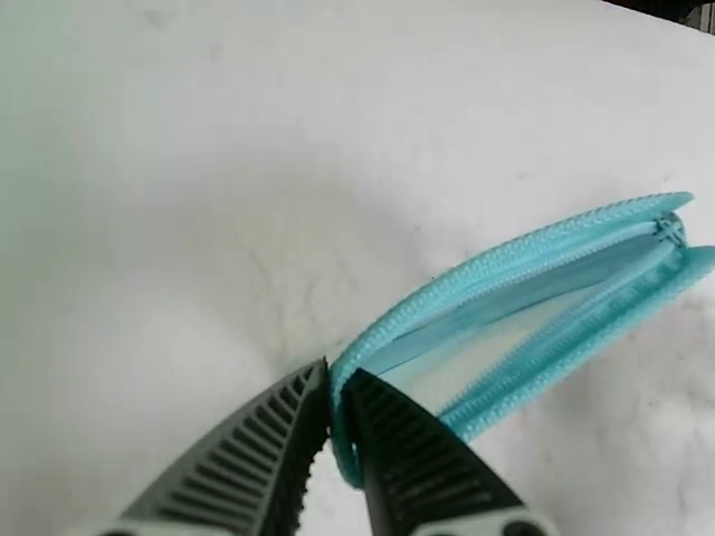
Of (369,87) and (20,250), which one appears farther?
(369,87)

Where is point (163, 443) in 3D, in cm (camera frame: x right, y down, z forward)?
(-11.2, 10.0, 29.2)

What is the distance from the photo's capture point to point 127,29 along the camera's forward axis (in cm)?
36.1

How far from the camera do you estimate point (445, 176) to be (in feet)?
1.149

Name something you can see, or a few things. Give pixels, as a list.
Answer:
- pouch [524,293]

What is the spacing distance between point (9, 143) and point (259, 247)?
0.589 feet

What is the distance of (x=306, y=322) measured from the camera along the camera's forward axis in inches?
12.42

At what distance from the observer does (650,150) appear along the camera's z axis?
367 mm

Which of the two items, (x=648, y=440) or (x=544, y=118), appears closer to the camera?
(x=648, y=440)

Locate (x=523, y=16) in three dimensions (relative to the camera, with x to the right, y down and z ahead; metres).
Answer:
(0.126, -0.195, 0.387)

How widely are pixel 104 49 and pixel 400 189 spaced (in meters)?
0.230

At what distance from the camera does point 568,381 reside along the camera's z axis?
319mm

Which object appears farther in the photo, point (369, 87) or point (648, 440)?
point (369, 87)

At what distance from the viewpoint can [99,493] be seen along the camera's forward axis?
0.283m

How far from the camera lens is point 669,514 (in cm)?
30.1

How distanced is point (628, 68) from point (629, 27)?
37 mm

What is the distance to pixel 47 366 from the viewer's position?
298mm

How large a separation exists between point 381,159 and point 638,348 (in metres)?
0.210
